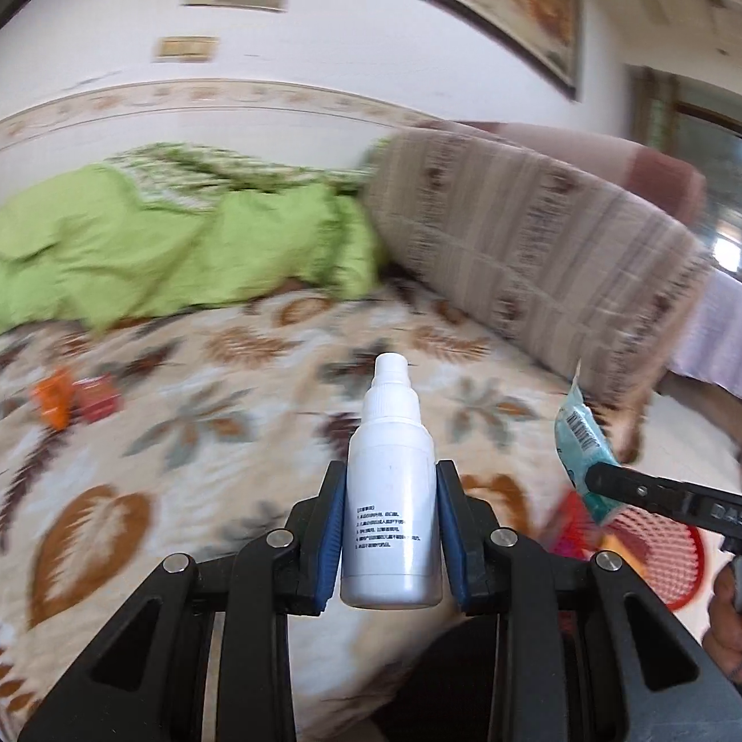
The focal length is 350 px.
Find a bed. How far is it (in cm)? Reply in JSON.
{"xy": [177, 434], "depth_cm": 33.3}
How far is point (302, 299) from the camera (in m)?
0.73
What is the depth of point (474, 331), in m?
0.69
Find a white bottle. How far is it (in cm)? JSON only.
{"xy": [391, 491], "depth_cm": 9.9}
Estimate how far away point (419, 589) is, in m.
0.08
